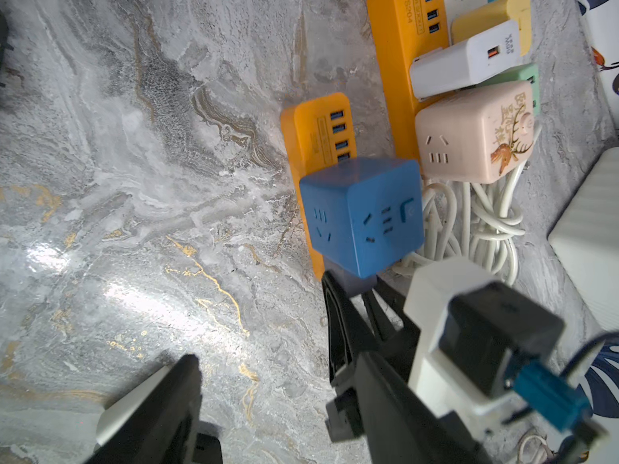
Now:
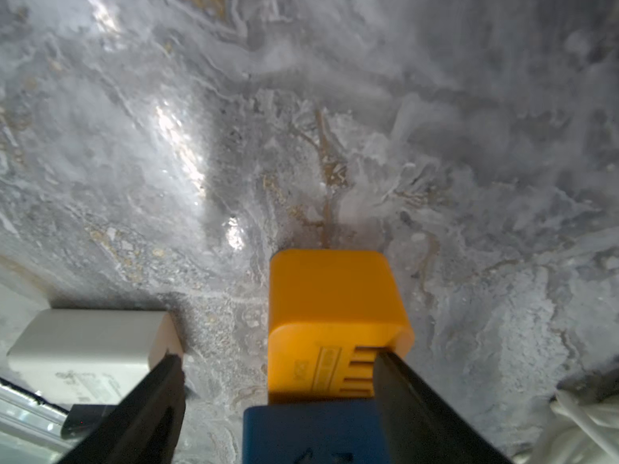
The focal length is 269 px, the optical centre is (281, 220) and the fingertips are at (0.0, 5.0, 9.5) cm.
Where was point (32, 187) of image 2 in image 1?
[78, 338]
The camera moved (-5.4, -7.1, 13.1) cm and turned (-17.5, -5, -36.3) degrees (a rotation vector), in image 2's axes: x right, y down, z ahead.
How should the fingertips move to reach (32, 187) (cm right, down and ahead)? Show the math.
Match in image 1: (78, 338)
Lens distortion: small, but non-square pixels can throw off triangulation
Depth by eye: about 9.2 cm
Right of the camera = (x - centre x) * depth / focal length = (32 - 281) * 9.2 / 269 = -8.5 cm
Down from the camera = (y - centre y) * depth / focal length = (187 - 220) * 9.2 / 269 = -1.1 cm
From the fingertips = (right, down, depth) - fingertips = (-8.5, -1.1, 9.2) - (0.0, 5.0, 9.5) = (-8.5, -6.1, -0.3) cm
Between the fingers? no
